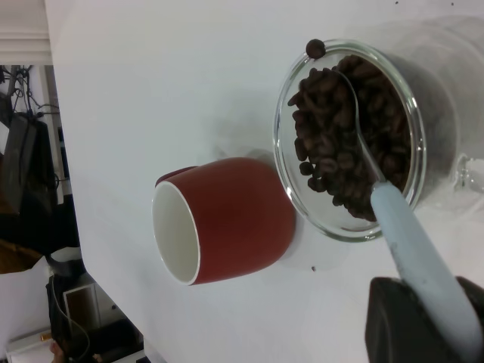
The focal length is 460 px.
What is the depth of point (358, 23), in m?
0.276
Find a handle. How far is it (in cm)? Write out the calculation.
Location: (422, 268)
Edge pixels: (408, 284), (443, 261)
Apparent span = √((443 − 408)² + (284 − 261)²) = 42 px
Real span ≈ 1.1 cm
Depth = focal length × real span ÷ apparent span = 460 × 1.1 ÷ 42 = 12.0 cm
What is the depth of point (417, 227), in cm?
12.5
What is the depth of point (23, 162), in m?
1.369
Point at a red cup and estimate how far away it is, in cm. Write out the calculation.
Location: (224, 218)
Edge pixels: (211, 164), (236, 276)
Apparent span = √((236 − 211)² + (276 − 164)²) = 115 px
Real span ≈ 8.6 cm
Depth = focal length × real span ÷ apparent span = 460 × 8.6 ÷ 115 = 34.4 cm
